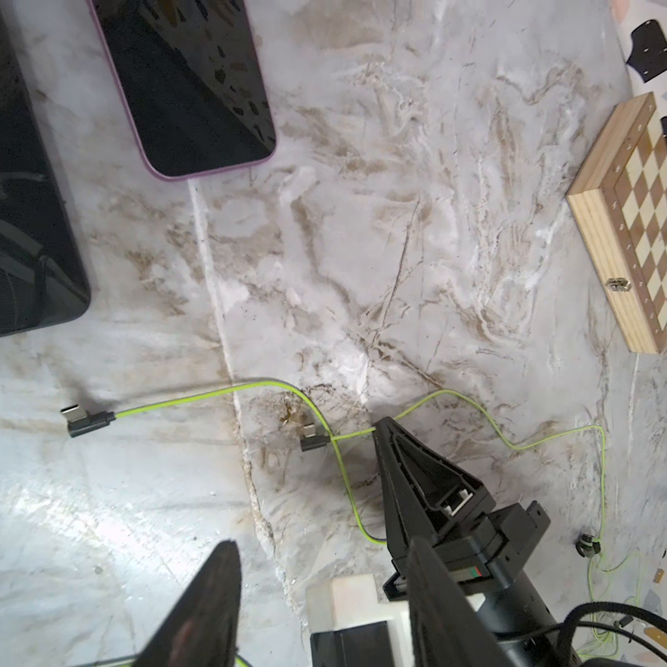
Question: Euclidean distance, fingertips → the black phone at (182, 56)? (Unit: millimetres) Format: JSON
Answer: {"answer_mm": 212}

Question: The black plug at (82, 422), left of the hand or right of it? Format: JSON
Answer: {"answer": "left"}

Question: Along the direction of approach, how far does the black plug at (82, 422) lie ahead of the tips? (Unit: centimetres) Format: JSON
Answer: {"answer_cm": 8.1}

